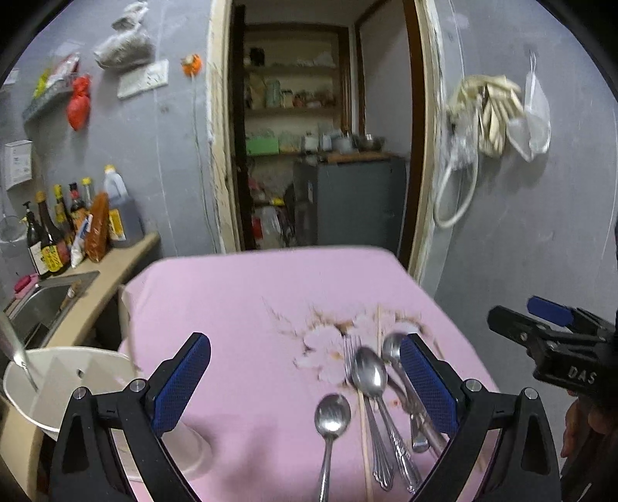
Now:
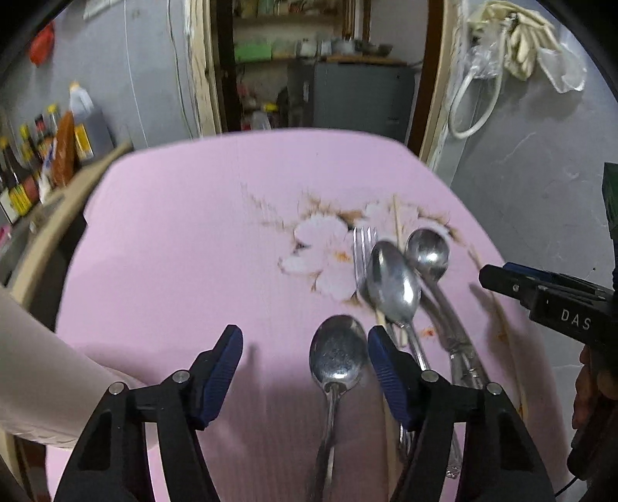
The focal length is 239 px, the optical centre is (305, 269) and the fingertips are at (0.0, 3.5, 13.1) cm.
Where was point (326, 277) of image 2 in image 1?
[326, 370]
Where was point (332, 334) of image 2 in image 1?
[329, 403]
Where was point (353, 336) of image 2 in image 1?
[342, 406]
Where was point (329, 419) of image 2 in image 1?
[326, 457]
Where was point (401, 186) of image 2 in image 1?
[385, 295]
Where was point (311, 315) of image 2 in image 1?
[315, 396]
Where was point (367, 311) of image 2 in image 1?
[351, 391]
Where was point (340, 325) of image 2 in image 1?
[334, 398]
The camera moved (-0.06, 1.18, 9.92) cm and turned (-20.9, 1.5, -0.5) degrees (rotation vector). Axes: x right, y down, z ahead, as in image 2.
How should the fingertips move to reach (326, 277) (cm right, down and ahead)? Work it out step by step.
In image 1: (326, 370)
Lens distortion: small
With the camera's turn undone = (326, 370) rotated by (20.9, -1.5, 0.5) degrees = (318, 277)
Shift in x = 318 - 326 = -8 px, too small to triangulate
Depth by eye ≈ 18.5 cm
Right of the camera = (x - centre x) * depth / focal length = (326 - 305) * 18.5 / 239 = 1.6 cm
Down from the camera = (y - centre y) * depth / focal length = (277 - 269) * 18.5 / 239 = 0.6 cm
Offset = (right, down, depth) - fingertips = (1.6, 0.6, 18.5) - (0.0, 3.5, 13.1) = (1.6, -2.9, 5.4) cm
Between the fingers? no
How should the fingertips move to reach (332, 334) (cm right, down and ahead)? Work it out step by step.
In image 1: (329, 403)
Lens distortion: too large to triangulate
Depth by eye ≈ 12.9 cm
Right of the camera ≈ 1.5 cm
Down from the camera ≈ 3.7 cm
Offset = (right, down, depth) - fingertips = (1.5, 3.7, 12.9) - (0.0, 3.5, 13.1) = (1.5, 0.2, -0.2) cm
Between the fingers? yes
